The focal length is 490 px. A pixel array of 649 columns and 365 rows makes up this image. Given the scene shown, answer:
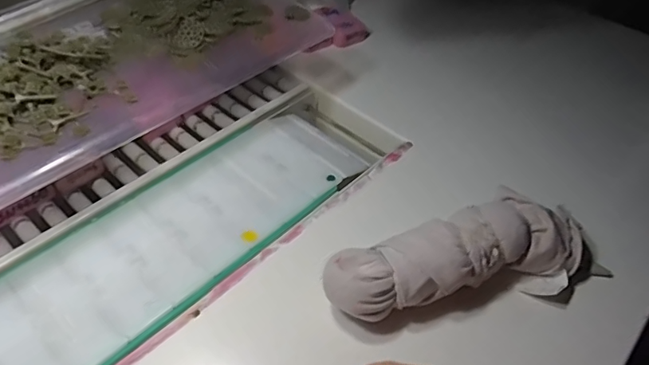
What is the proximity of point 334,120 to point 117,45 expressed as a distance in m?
0.24

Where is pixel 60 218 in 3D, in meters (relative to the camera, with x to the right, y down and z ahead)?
(-0.231, 0.032, 0.432)

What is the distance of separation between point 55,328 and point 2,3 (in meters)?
0.42

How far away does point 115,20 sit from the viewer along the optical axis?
438 mm

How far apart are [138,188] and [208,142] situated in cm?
8.7

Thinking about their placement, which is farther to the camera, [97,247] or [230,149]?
[230,149]

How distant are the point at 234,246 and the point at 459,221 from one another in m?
0.18

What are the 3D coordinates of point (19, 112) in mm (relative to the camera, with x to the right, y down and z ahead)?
(-220, -50, 356)

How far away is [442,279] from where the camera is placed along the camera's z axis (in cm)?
35.5

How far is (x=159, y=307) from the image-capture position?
365 mm

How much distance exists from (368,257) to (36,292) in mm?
250

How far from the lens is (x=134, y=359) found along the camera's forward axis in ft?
1.15

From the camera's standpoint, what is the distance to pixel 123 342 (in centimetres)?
34.7

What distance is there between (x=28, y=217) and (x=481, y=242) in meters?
0.38

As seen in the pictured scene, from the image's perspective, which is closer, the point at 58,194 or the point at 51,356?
the point at 51,356

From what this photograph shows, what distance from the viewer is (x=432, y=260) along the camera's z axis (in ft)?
1.17

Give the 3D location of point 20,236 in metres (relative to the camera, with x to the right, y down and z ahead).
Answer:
(-0.257, 0.046, 0.417)

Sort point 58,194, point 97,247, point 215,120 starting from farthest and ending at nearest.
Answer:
point 215,120 > point 58,194 > point 97,247

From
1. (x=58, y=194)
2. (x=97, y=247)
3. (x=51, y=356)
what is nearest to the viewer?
(x=51, y=356)

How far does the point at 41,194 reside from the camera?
429 mm

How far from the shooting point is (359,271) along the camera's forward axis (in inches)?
13.90

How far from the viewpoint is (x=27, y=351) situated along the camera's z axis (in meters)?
0.34

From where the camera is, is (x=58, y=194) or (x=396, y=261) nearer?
(x=396, y=261)
